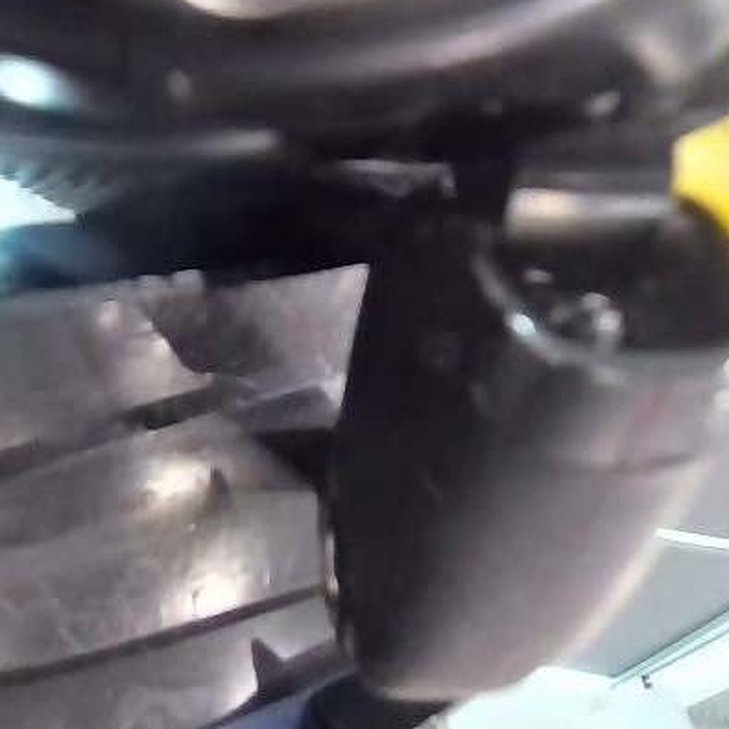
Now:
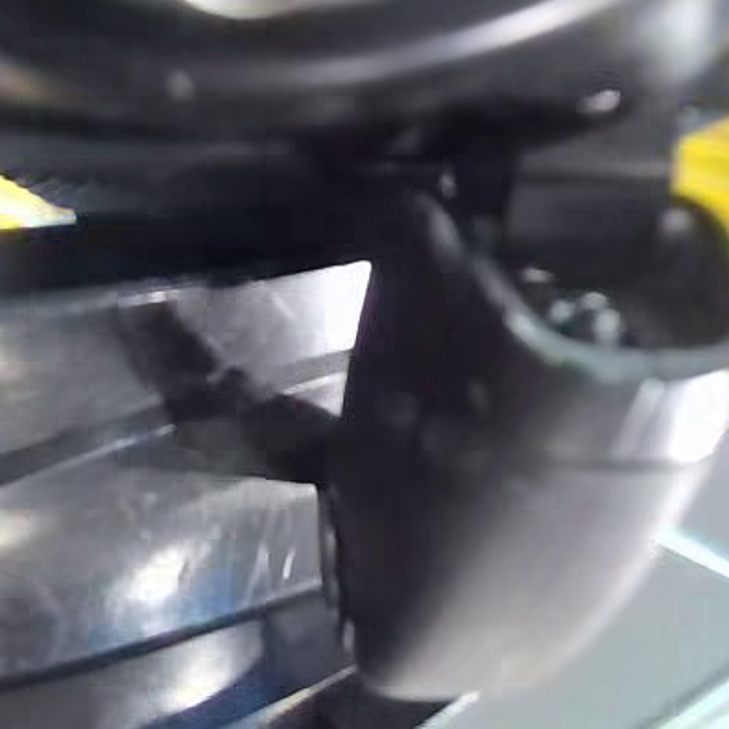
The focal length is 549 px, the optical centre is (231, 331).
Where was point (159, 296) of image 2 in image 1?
moved
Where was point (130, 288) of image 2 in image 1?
moved
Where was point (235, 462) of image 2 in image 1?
moved
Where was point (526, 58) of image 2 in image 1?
on the gripper
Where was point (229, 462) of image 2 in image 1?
moved
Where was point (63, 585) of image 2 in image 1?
moved
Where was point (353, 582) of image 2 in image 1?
on the gripper
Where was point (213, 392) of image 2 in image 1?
moved
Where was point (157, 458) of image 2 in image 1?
moved
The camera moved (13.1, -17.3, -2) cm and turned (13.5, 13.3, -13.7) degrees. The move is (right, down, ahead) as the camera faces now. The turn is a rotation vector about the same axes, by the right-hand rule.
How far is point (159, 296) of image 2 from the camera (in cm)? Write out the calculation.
In image 1: it moved, so can't triangulate
Depth ~ 6.4 cm
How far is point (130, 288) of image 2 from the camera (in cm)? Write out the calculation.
In image 1: it moved, so can't triangulate
Depth ~ 6.3 cm
